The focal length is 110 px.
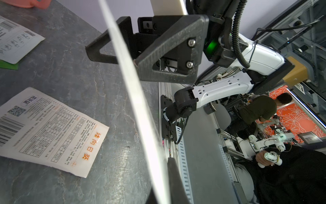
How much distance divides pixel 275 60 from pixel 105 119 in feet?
1.472

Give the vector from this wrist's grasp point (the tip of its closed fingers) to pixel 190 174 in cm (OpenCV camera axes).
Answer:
(9.4, 20.4, 32.6)

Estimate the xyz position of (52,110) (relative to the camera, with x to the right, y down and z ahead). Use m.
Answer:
(-0.231, 0.019, 0.237)

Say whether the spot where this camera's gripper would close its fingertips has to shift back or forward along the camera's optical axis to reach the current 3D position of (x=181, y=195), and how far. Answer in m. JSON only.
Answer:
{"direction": "back", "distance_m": 0.036}

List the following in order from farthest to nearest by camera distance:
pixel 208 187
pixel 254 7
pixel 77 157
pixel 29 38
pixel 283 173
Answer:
pixel 283 173
pixel 254 7
pixel 208 187
pixel 29 38
pixel 77 157

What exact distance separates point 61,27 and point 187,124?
0.582m

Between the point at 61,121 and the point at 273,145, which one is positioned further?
the point at 273,145

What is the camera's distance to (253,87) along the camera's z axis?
1.170 feet

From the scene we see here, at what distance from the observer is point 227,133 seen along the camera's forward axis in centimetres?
85.2

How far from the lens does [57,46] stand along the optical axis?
0.312m

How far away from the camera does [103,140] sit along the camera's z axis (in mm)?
275

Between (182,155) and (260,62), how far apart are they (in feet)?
1.197

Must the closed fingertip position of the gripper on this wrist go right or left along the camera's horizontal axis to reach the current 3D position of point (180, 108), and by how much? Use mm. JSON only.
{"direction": "right", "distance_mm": 56}

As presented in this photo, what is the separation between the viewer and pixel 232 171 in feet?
2.176

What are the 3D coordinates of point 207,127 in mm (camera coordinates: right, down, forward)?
(274, 162, 722)

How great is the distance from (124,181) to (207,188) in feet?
1.161

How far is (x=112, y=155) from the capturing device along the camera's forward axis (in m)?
0.273

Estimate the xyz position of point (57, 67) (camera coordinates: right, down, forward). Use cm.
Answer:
(-26.8, -7.7, 28.5)

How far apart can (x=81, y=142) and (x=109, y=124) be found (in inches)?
2.79

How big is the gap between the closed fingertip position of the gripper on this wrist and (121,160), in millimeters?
232

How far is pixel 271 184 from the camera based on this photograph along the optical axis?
0.776 metres

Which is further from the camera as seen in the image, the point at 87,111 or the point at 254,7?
the point at 254,7

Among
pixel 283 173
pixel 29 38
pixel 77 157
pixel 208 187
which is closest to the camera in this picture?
pixel 77 157

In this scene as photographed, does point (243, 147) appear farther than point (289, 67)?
Yes

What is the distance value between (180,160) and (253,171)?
0.803 meters

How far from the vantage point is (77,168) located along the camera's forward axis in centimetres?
22.0

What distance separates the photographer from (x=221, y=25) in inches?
6.36
